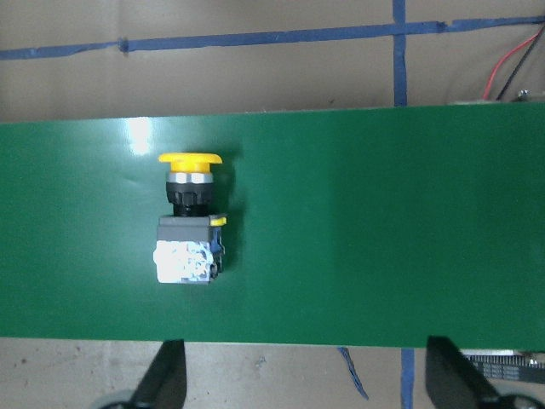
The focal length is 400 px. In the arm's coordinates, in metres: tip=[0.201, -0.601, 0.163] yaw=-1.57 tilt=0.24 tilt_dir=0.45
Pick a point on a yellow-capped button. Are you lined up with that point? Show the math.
Yellow-capped button: pixel (188, 162)
Spot straight below the gripper: (309, 309)
Error right in the image ≈ -0.071 m
Error up in the image ≈ 0.094 m
Image right, in the arm's axes = (cos(yaw), sin(yaw)) = (cos(-1.57), sin(-1.57)) = (0.001, -1.000)
Image up, in the arm's axes = (-sin(yaw), cos(yaw)) = (1.000, 0.001)
Move = error right * image right + error up * image up = -0.071 * (0.001, -1.000) + 0.094 * (1.000, 0.001) = (0.094, 0.071) m
Target = tip + move = (0.201, -0.601) + (0.094, 0.071) = (0.295, -0.530) m
Length of the move = sqrt(0.094^2 + 0.071^2) = 0.118 m
Lined up (within 0.02 m)? 0.118 >= 0.02, so no
